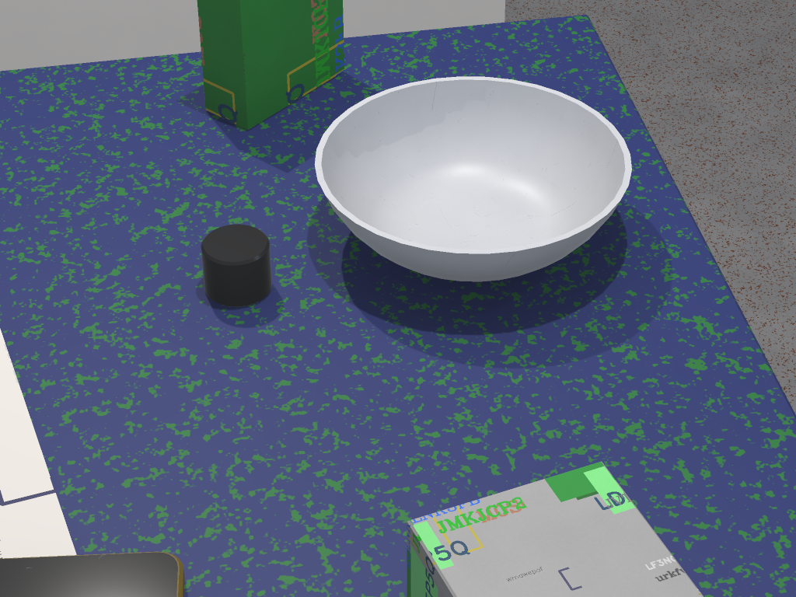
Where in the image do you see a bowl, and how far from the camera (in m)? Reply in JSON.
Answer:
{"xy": [473, 175], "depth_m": 0.926}

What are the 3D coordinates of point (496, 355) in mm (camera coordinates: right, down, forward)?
(42, 25, 828)

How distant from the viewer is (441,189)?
3.016 ft

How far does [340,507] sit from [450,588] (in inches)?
5.14

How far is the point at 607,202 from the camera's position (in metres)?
0.868

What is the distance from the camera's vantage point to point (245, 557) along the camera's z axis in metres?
0.734

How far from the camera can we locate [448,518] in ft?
2.154

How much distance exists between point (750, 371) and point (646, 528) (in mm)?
185

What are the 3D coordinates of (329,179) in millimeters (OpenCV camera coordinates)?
(-31, -54, 876)

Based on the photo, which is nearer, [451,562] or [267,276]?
[451,562]

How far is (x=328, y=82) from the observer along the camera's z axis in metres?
1.004

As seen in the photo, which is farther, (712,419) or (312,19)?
(312,19)

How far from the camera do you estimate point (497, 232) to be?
0.892 metres

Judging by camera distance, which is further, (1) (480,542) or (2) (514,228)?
(2) (514,228)

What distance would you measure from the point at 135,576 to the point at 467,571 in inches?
5.64

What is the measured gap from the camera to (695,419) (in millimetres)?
795

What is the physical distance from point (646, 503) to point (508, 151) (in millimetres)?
231

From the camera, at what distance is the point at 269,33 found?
3.116ft
